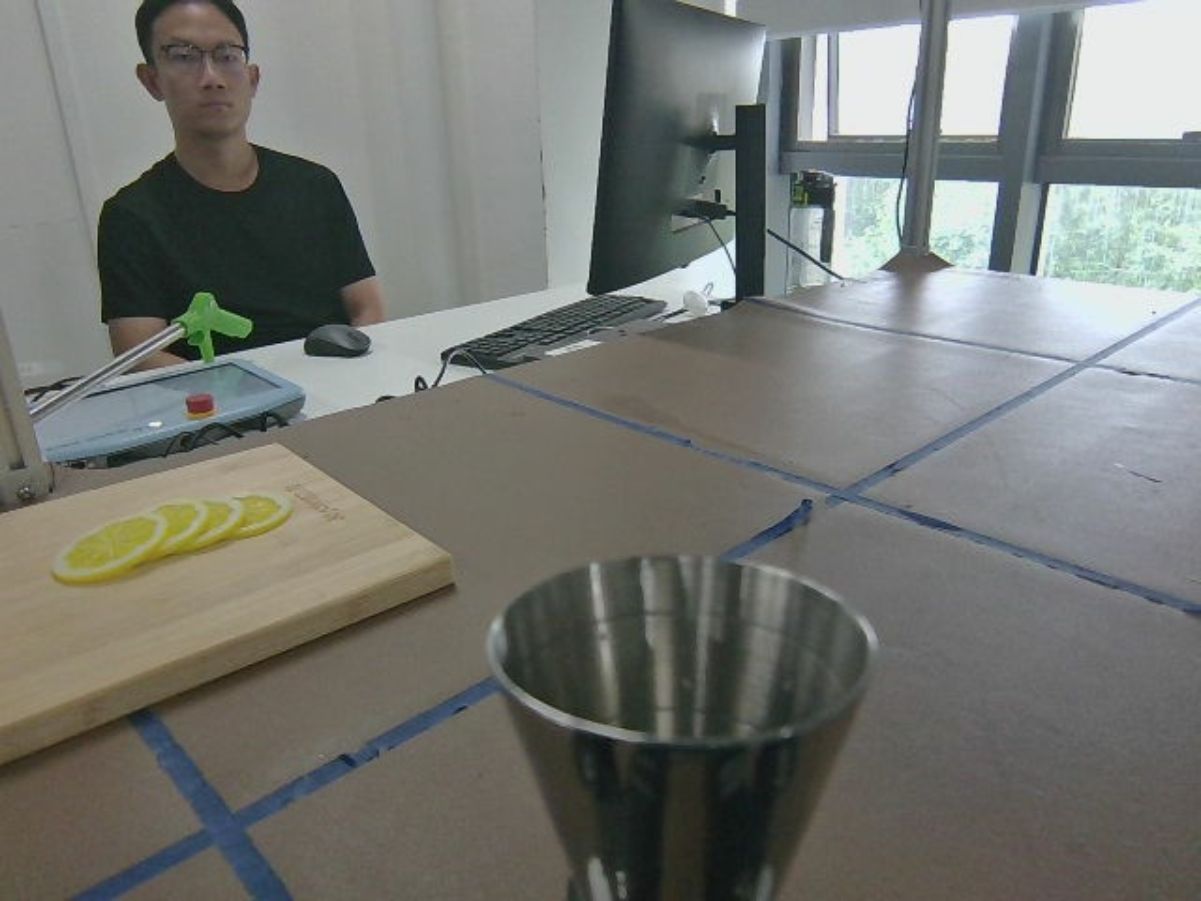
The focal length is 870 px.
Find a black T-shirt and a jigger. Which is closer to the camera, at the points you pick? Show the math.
Black T-shirt: at (273, 248), depth ≈ 163.3 cm
Jigger: at (685, 689), depth ≈ 18.0 cm
Comparison: 18.0 < 163.3
Closer: jigger
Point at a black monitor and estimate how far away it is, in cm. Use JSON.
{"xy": [682, 85], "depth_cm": 104.5}
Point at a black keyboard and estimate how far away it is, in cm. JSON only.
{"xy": [522, 342], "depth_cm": 127.7}
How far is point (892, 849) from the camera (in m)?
0.294
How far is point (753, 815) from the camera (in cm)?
14.3
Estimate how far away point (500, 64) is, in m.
2.334
